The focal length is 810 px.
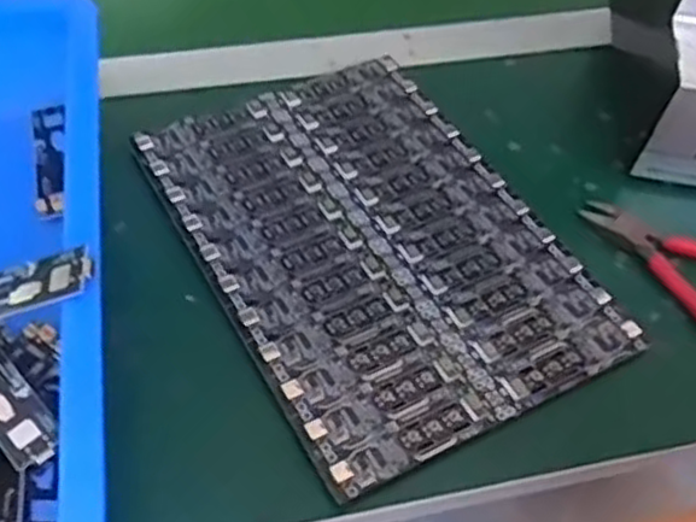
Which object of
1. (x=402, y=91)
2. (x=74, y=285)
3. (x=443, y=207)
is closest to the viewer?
(x=74, y=285)

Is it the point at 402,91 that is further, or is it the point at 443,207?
the point at 402,91

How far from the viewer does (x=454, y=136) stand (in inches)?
20.25

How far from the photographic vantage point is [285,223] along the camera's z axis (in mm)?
458

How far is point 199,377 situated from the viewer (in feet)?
1.343

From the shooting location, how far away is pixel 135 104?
0.506 m

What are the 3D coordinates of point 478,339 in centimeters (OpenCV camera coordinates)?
(6.7, 4.0, 42.5)

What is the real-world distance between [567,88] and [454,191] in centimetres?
13.8

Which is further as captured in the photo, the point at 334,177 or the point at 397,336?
the point at 334,177

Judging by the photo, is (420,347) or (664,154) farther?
(664,154)

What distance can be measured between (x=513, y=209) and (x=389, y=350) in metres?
0.127

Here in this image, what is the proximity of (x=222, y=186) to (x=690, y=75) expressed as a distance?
268 mm

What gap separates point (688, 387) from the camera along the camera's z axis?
43.2cm

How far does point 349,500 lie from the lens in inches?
14.43

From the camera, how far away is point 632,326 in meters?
0.437

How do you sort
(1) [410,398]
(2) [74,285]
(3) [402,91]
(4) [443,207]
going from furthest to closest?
(3) [402,91]
(4) [443,207]
(1) [410,398]
(2) [74,285]

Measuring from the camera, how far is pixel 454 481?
0.382 meters

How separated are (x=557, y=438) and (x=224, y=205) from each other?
0.713 feet

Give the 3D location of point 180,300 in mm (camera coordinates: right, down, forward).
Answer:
(-90, 21, 429)

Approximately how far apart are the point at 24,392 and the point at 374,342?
170 mm

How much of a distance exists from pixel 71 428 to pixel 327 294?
16.6cm

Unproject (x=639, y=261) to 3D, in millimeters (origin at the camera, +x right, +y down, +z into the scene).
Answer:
(166, 0, 476)

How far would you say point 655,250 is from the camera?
0.476 m
